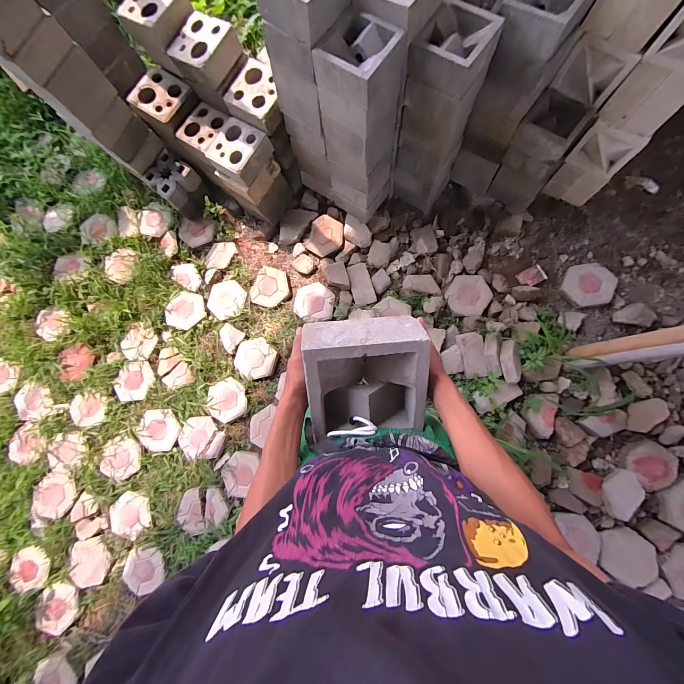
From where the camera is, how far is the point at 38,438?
143.0 centimetres

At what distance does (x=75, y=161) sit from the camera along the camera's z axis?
1.670 m

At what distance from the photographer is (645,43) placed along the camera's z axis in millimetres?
909

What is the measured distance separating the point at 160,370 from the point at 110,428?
1.148 feet

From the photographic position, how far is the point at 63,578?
135.1cm

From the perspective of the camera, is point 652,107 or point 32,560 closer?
point 652,107

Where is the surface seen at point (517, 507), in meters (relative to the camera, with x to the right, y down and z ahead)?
(0.221, 0.209, 0.382)

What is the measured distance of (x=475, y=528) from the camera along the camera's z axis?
0.880 ft

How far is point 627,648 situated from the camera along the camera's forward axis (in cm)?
17.4

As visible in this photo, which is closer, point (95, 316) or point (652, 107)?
point (652, 107)

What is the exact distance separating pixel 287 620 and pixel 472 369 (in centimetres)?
140.3

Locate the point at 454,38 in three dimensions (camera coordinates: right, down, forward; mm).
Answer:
(335, -901, 898)

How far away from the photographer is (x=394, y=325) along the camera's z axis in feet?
1.693

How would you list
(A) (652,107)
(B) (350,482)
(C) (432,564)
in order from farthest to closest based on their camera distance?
(A) (652,107), (B) (350,482), (C) (432,564)

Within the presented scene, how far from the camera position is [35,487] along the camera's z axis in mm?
1386

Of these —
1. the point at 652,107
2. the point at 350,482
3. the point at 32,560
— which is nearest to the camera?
the point at 350,482

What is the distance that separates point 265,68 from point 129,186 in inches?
38.82

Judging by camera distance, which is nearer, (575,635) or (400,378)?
(575,635)

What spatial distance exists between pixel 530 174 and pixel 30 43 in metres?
1.842

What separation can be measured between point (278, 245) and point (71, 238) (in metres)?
1.086

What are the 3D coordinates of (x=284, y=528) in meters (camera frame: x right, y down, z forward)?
(-0.055, 0.181, 0.293)

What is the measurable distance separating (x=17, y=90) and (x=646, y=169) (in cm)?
321.3

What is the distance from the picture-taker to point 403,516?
292 millimetres
